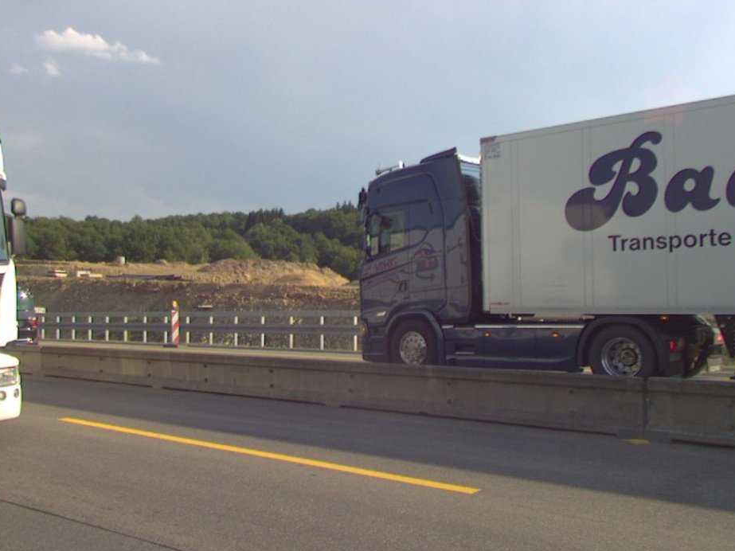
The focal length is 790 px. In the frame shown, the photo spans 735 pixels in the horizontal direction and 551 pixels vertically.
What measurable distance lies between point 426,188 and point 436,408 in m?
5.75

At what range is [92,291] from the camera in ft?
156

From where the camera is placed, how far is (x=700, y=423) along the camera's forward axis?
25.4 ft

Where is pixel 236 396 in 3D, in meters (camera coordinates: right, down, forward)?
(-1.96, 1.77, 11.73)

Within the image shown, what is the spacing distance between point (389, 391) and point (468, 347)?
4.05m

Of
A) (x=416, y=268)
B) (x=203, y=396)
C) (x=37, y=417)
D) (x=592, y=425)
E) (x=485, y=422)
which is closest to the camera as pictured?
(x=592, y=425)

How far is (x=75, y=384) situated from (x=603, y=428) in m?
9.91

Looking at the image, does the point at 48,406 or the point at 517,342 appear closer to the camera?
the point at 48,406

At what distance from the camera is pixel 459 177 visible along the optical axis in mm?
13963

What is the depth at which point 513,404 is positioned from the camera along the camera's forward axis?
352 inches

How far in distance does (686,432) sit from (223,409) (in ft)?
18.3

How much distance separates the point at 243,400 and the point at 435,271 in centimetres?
452

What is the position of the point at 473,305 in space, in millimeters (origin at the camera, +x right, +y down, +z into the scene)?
(1766, 492, 13658)

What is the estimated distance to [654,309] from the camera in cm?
1178

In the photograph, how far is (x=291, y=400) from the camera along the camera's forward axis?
1098cm

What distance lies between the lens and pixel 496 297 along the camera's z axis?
43.8 feet

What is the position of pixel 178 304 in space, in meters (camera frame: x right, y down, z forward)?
(-9.80, 1.47, 40.55)

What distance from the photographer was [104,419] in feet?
32.2

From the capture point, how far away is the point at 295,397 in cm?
1090

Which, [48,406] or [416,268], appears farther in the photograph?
[416,268]

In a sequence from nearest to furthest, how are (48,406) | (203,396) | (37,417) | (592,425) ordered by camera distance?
(592,425)
(37,417)
(48,406)
(203,396)

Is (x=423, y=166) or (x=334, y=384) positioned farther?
(x=423, y=166)

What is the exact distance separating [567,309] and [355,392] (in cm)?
404
